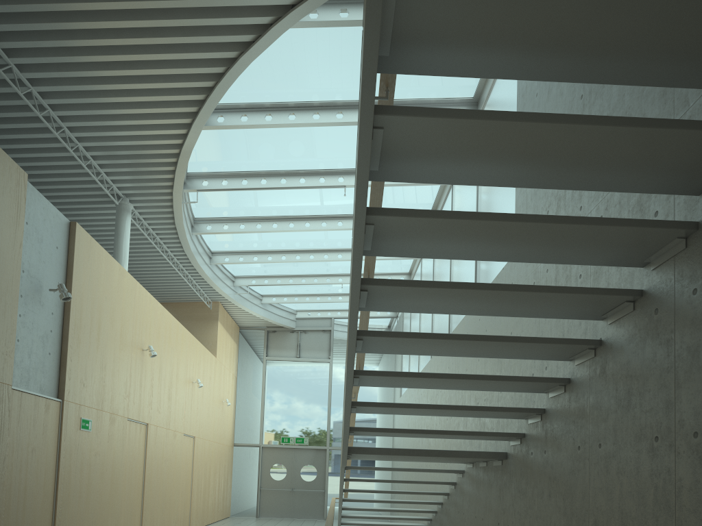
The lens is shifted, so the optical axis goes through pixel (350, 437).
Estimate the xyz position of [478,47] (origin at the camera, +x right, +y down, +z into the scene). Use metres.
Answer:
(0.44, -1.34, 2.00)

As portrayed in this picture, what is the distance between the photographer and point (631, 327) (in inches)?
127

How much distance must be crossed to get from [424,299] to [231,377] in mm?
13717

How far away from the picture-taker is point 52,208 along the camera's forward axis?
20.6 feet

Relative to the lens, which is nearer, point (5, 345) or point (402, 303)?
point (402, 303)

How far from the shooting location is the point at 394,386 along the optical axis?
4463mm

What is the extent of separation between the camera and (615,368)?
3.40 m

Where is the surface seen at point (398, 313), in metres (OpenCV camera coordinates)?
(1.41, -3.66, 17.20)

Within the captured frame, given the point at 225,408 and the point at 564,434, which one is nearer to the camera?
the point at 564,434

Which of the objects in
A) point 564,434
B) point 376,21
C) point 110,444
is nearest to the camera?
point 376,21

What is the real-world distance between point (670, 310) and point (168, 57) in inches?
209

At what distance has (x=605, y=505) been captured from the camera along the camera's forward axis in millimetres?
3455

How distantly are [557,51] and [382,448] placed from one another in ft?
12.4

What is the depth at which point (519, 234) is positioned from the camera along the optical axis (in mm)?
2758

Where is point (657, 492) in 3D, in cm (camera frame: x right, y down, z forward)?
(153, 27, 290)

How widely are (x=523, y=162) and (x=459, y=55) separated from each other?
0.54 meters

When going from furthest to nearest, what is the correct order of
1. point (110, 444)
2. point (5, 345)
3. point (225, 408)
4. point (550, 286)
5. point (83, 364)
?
point (225, 408) > point (110, 444) > point (83, 364) > point (5, 345) > point (550, 286)

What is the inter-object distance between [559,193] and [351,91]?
3898 millimetres

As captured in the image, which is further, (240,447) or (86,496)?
(240,447)

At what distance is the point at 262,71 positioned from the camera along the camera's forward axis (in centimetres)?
663

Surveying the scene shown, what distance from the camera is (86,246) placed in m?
6.98

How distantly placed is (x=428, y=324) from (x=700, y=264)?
868cm

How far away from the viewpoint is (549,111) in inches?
184
